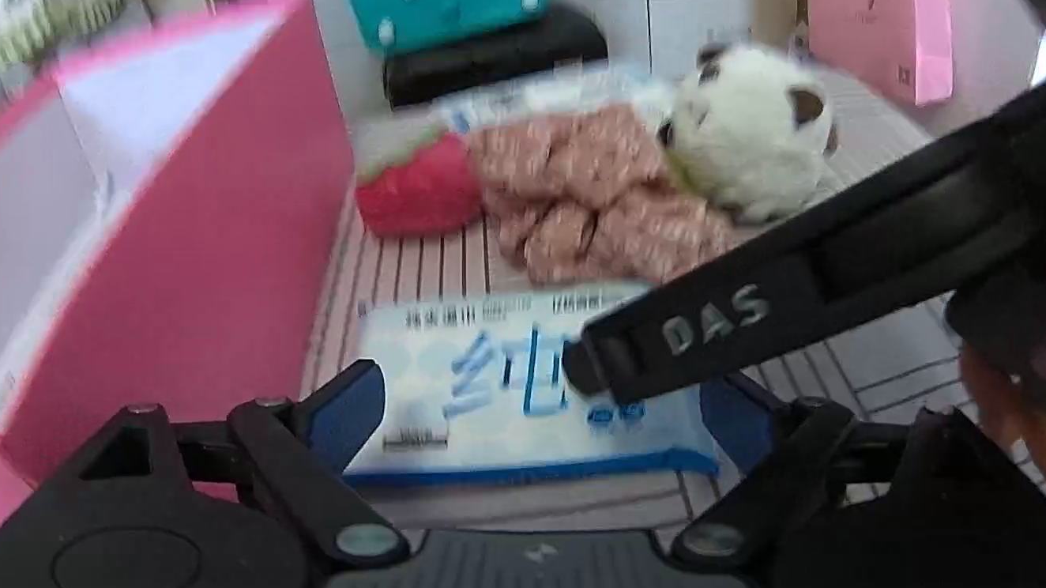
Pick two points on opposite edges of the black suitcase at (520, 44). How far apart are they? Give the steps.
True size ~ 32.7 cm
Edges: (383, 77), (595, 27)
Size in the image = sqrt((595 - 383)**2 + (77 - 27)**2) = 218 px
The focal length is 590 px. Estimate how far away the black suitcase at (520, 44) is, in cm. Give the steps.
Depth = focal length * true size / size in the image = 590 * 32.7 / 218 = 88.5 cm
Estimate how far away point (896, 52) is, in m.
0.680
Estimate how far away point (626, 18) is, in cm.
103.9
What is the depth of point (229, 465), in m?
0.077
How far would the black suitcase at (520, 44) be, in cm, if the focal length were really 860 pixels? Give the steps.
Depth = focal length * true size / size in the image = 860 * 32.7 / 218 = 129.0 cm
